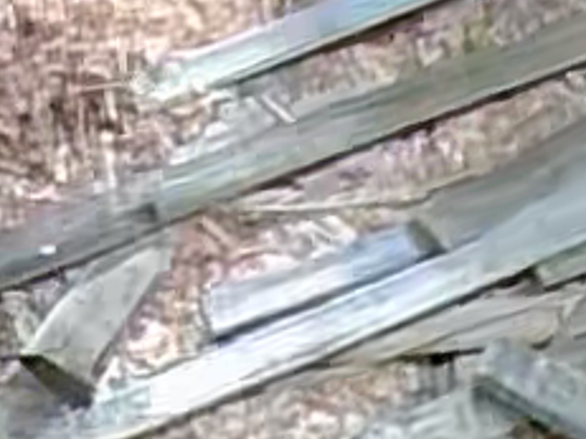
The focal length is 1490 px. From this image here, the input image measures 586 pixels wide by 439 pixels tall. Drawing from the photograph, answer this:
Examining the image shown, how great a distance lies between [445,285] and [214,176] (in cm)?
10.3

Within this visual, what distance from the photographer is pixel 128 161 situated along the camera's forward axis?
61.4cm

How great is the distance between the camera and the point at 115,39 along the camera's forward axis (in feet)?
2.037

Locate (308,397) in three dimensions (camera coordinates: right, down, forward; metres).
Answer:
(0.005, 0.067, 0.571)

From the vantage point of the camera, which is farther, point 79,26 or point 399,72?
point 399,72

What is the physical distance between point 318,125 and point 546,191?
0.322 ft

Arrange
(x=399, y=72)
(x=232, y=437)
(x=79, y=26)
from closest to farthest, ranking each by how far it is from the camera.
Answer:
(x=232, y=437), (x=79, y=26), (x=399, y=72)

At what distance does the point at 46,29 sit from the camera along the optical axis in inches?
23.94

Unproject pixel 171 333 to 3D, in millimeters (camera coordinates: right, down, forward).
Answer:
(-47, 44, 575)

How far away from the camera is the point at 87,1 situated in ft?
2.047

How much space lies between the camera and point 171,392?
56.1cm

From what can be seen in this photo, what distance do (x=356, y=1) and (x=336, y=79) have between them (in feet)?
0.145

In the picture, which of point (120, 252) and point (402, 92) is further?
point (402, 92)

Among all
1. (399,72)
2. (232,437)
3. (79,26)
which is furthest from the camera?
(399,72)

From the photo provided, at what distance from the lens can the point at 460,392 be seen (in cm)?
56.9

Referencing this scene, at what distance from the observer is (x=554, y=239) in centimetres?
60.8

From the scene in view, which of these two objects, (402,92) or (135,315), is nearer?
(135,315)

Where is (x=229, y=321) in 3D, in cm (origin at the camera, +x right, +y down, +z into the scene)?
(-2.5, 3.9, 58.0)

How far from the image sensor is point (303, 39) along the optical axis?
0.665 m

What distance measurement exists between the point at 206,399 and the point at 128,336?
0.125ft

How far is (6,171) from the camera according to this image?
59.4 centimetres

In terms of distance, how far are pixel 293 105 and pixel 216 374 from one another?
13.6cm

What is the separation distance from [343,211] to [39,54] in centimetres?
14.1
